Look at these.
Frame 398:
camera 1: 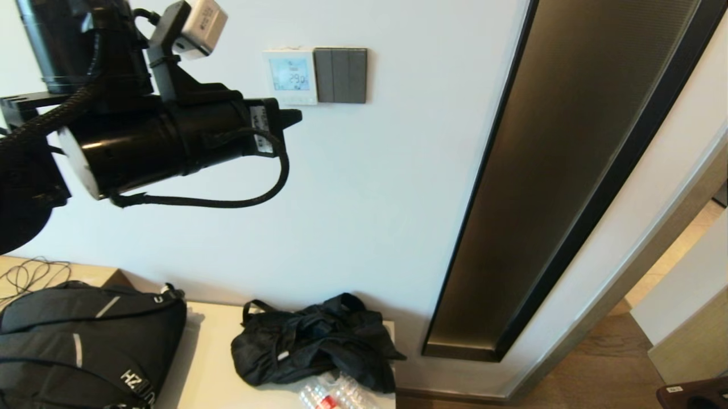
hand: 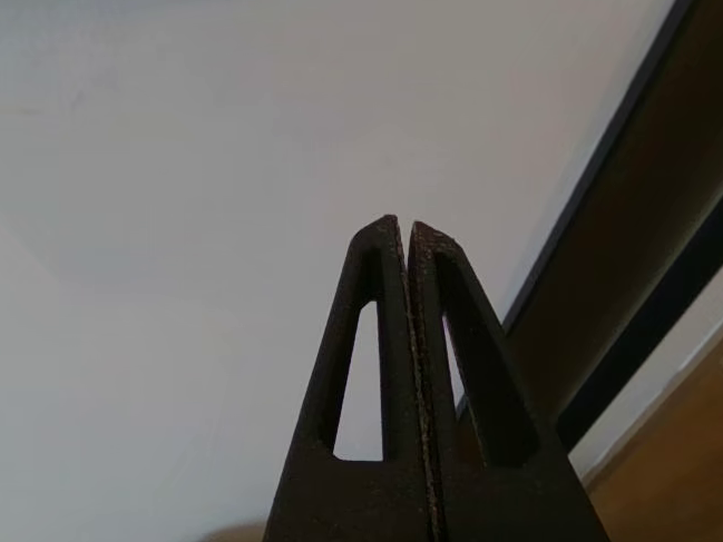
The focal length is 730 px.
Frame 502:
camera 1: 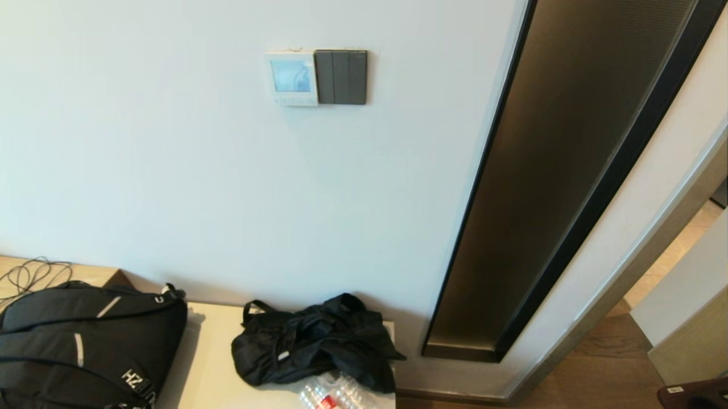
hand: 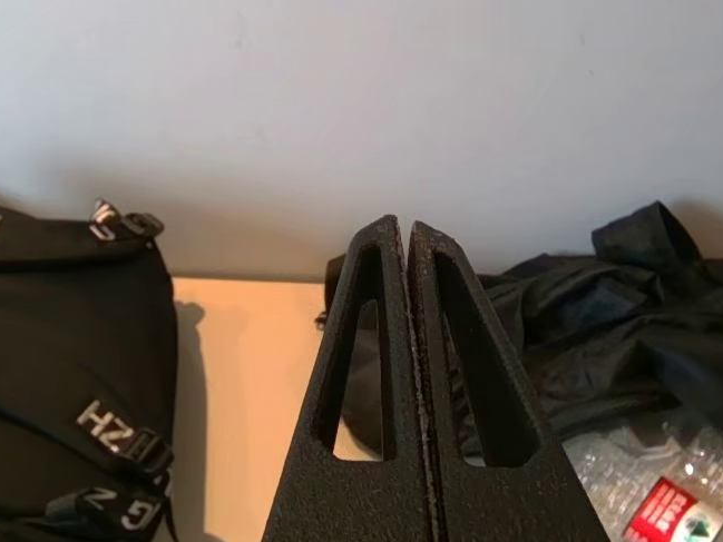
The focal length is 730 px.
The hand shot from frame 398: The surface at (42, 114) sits 27.8cm from the camera.
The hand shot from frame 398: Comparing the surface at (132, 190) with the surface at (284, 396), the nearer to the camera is the surface at (132, 190).
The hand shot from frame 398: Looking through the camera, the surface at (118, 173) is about 31.1cm away.
